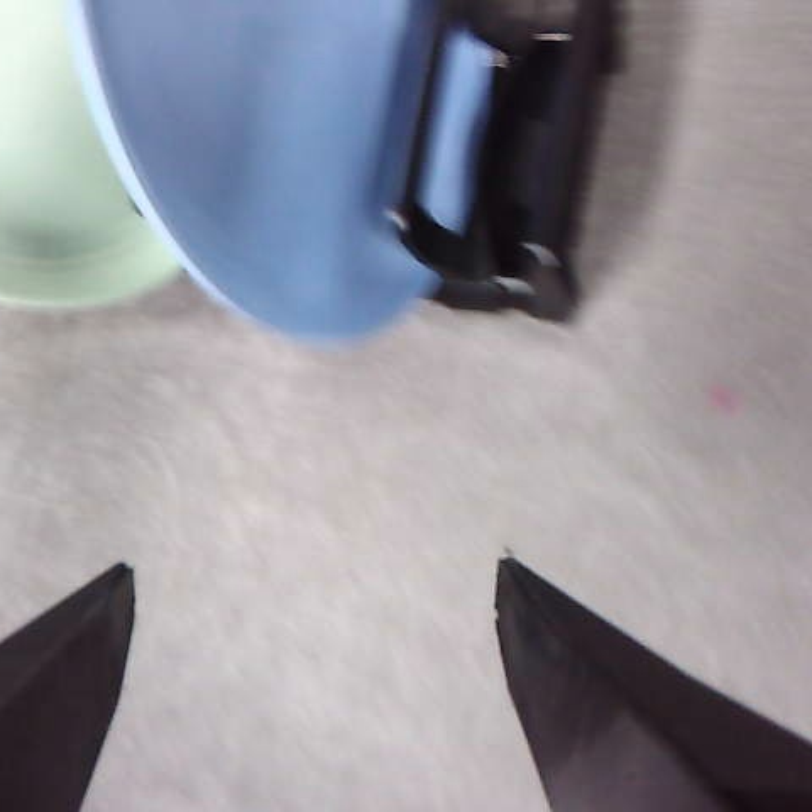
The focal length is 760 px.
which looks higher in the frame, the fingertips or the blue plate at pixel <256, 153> The blue plate at pixel <256, 153>.
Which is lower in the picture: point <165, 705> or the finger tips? Point <165, 705>.
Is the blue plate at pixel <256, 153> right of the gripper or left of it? Left.
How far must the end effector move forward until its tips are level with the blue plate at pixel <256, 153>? Roughly 15.1 centimetres.
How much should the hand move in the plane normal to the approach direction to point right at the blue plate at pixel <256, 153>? 1.8 centimetres left, 5.9 centimetres up.
